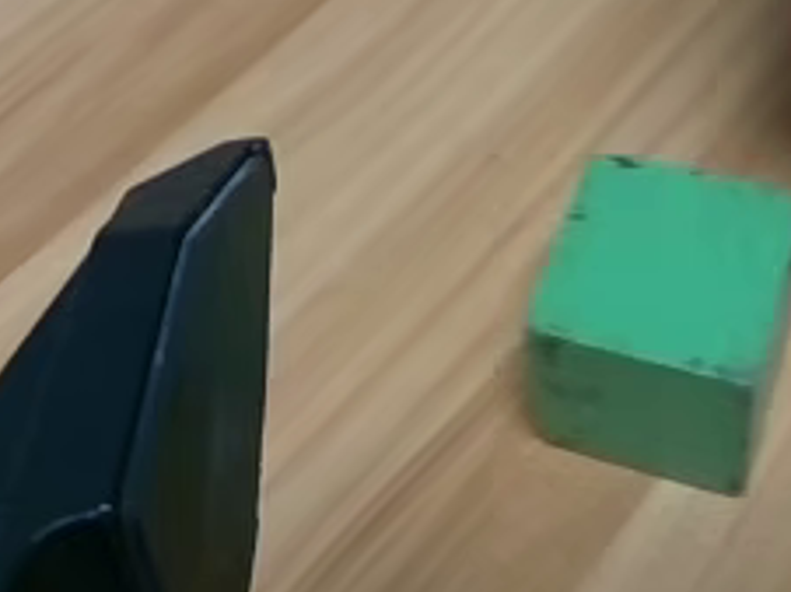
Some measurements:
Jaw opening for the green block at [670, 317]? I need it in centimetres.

about 4.2 centimetres

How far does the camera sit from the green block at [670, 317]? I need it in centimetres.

about 23.1 centimetres

